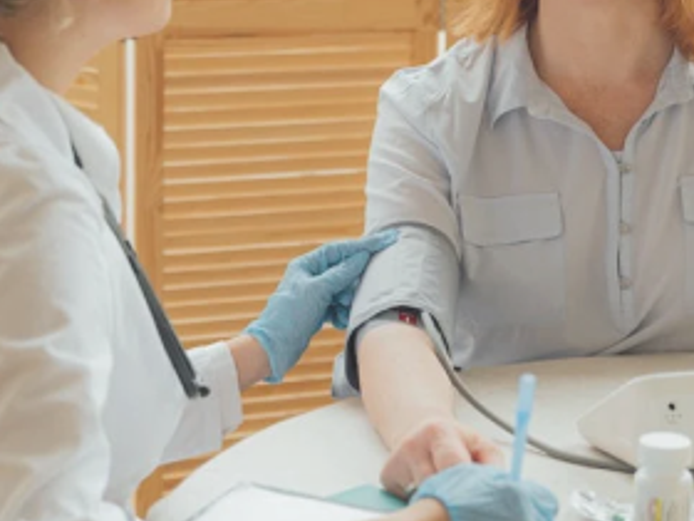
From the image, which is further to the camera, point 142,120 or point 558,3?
point 142,120

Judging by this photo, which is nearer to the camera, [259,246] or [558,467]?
[558,467]

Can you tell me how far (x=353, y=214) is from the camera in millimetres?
2888

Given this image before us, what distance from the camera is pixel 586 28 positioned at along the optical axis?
6.75ft

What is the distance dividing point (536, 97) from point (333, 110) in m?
0.84

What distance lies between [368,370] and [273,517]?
353 millimetres

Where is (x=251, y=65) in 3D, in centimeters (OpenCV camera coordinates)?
(-15, -30, 278)

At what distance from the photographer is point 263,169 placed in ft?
9.26

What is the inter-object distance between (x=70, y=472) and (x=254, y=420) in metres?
1.71

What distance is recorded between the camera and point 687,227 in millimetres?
2014

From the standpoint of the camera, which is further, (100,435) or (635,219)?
(635,219)

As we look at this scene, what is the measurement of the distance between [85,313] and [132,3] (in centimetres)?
31

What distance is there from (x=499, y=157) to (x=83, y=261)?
0.87 m

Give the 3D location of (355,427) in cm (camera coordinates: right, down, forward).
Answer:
(1, 16, 170)

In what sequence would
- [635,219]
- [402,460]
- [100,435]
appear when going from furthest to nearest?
[635,219]
[402,460]
[100,435]

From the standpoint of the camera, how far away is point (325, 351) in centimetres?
293

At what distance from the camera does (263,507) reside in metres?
1.46

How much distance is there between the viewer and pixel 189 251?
2.81m

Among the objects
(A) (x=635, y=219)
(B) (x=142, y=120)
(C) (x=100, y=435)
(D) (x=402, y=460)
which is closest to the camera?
(C) (x=100, y=435)

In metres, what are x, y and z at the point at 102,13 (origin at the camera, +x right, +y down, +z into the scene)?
(-0.20, -0.20, 1.43)

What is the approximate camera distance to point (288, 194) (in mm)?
2841

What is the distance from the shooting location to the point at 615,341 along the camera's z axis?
6.67ft
